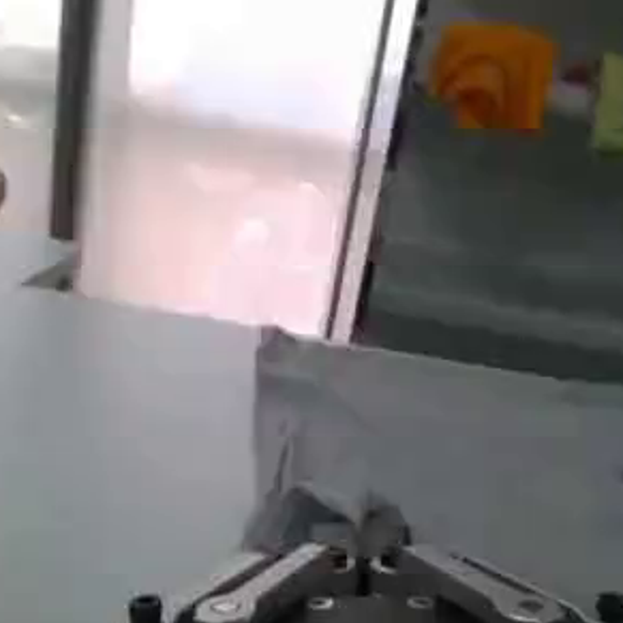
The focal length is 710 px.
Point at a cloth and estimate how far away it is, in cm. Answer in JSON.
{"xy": [495, 58], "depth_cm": 104.5}
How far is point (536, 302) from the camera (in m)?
1.26
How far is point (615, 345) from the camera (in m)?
1.19
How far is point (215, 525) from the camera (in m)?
0.34
